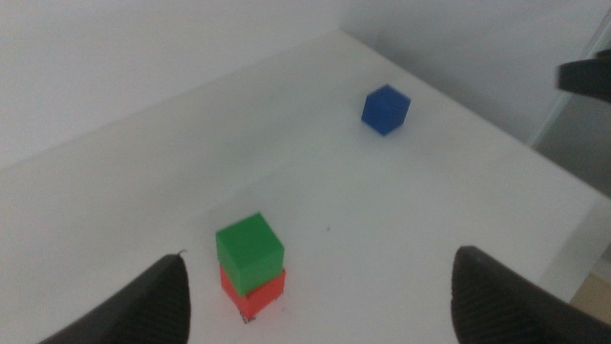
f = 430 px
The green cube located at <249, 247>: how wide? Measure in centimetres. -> About 6.2 centimetres across.
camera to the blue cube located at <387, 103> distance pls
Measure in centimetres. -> Depth: 65.8 centimetres.
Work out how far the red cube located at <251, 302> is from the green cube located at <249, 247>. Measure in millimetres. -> Just about 72 millimetres.
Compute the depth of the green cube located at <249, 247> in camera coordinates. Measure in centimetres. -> Looks like 42.5 centimetres.
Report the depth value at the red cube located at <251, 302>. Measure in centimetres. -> It's 45.8 centimetres away.
